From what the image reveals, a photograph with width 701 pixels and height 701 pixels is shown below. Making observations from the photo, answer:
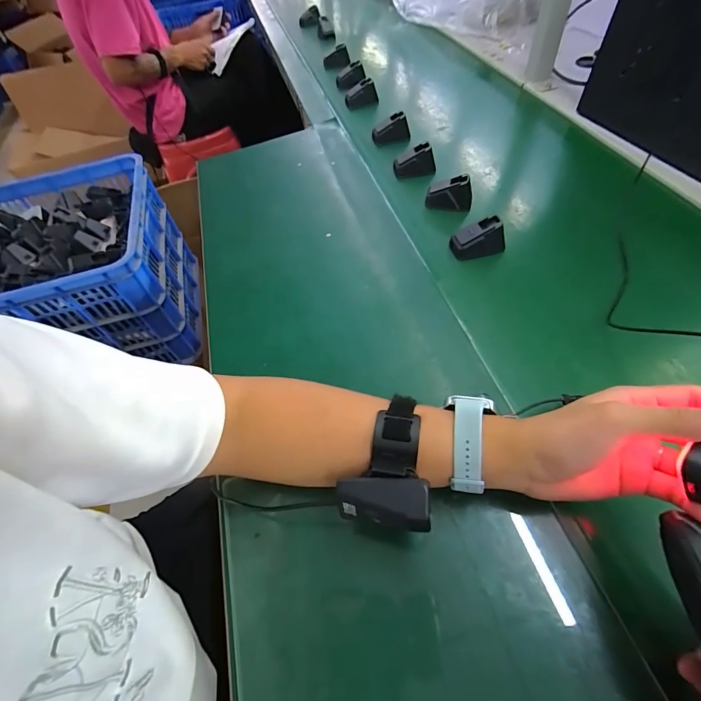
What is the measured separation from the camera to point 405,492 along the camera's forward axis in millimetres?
263

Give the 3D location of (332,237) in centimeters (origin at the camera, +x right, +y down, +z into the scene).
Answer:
(-2.8, -17.2, 55.5)

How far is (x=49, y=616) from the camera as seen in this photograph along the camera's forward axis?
0.203 meters

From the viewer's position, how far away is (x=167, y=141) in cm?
136.9

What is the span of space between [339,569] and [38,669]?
483 mm

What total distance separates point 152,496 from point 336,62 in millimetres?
1050

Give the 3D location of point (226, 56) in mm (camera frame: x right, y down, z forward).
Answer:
(-445, -1058, 1320)

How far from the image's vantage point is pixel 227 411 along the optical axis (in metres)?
0.303

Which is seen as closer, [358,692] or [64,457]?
[64,457]

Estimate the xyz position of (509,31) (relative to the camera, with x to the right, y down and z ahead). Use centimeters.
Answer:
(39.6, -79.5, 91.5)

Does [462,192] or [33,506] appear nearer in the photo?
[33,506]

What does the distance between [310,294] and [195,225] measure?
80.2cm

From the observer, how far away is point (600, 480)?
0.269 metres

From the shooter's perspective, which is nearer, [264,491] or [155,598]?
[155,598]

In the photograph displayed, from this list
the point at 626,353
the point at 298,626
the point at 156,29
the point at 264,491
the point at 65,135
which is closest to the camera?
the point at 264,491

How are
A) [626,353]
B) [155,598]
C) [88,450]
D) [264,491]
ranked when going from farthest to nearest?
[626,353]
[264,491]
[155,598]
[88,450]

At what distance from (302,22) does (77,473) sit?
1.443 meters

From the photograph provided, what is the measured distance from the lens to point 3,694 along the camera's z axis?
0.595 ft

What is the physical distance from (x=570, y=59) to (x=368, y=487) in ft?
3.463

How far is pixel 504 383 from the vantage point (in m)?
0.397

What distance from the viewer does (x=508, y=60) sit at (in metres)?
0.838

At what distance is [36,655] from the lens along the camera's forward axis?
0.189 m

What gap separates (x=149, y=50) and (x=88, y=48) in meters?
0.176
